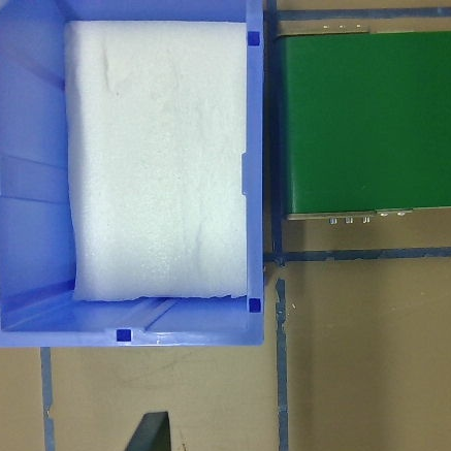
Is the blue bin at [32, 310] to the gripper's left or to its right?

Left.

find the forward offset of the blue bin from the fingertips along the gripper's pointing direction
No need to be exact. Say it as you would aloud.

Two hundred twenty-five millimetres.

